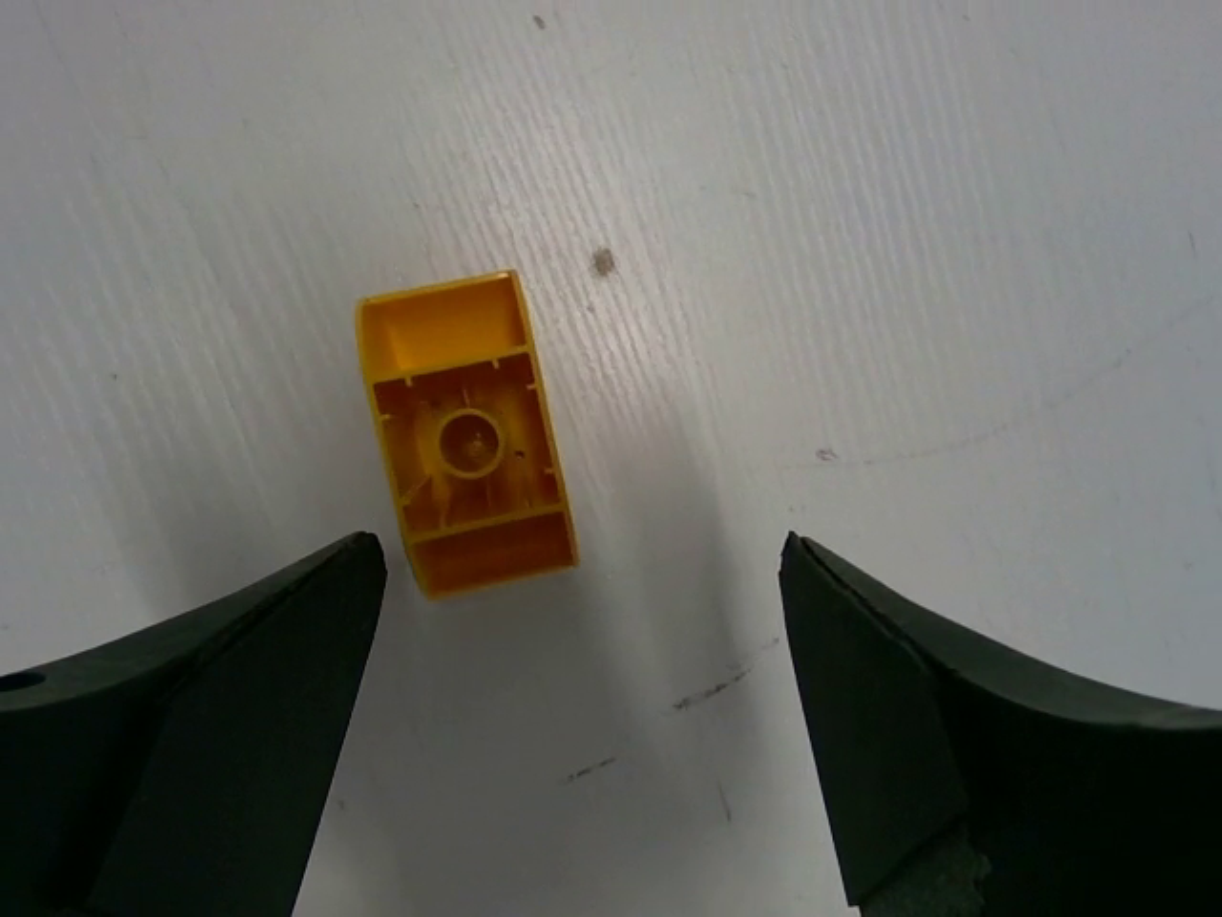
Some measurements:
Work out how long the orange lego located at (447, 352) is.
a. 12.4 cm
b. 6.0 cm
b
